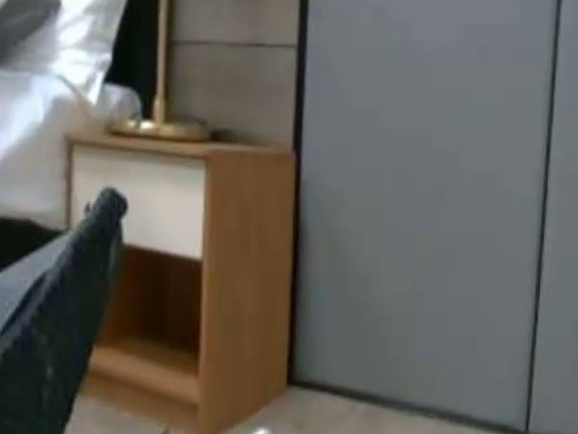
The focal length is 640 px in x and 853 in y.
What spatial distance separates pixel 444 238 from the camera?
1.366m

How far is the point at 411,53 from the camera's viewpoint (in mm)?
1372

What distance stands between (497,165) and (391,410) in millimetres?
470

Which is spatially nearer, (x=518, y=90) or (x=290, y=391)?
(x=518, y=90)

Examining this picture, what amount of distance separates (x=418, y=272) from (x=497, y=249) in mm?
176

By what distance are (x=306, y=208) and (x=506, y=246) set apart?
45.7cm

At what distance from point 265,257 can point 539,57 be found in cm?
64.0

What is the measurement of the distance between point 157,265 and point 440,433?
74.6 cm

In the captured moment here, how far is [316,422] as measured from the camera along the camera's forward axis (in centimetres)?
135.2

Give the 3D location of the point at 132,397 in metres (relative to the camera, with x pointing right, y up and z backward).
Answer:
(-0.321, -0.283, -1.370)

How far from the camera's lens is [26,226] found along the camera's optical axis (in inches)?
52.69

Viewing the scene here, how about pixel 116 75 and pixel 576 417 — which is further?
pixel 116 75

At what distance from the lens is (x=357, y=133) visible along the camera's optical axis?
1434 millimetres

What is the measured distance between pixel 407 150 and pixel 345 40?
23.2 centimetres

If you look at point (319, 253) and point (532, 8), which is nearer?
point (532, 8)

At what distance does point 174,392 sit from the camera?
1.308 m

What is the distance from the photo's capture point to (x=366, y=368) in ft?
4.801

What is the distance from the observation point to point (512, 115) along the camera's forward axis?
1.288m

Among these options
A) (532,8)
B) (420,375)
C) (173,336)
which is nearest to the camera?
(532,8)

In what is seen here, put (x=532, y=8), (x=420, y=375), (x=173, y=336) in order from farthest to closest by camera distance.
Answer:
(x=173, y=336)
(x=420, y=375)
(x=532, y=8)

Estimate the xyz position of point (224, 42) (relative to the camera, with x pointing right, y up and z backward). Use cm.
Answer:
(-14.6, 30.5, -154.2)

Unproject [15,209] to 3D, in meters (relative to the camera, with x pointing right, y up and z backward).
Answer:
(-0.509, 0.009, -1.265)

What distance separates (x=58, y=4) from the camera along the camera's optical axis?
143.9 cm
